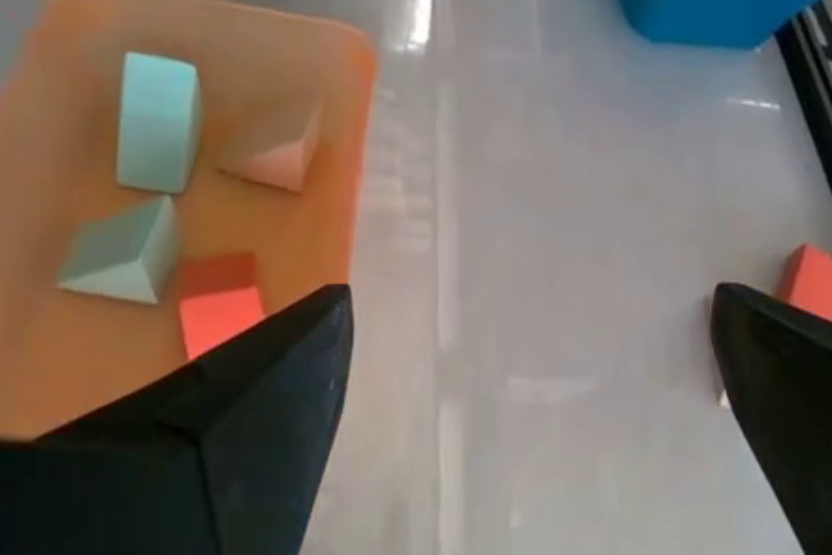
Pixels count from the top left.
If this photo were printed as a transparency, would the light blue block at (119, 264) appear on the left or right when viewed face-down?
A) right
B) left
A
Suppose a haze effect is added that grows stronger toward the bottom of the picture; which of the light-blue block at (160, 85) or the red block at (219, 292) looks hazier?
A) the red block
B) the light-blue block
A
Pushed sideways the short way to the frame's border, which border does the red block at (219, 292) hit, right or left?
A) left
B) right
A
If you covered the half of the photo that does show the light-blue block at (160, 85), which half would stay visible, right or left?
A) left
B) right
B
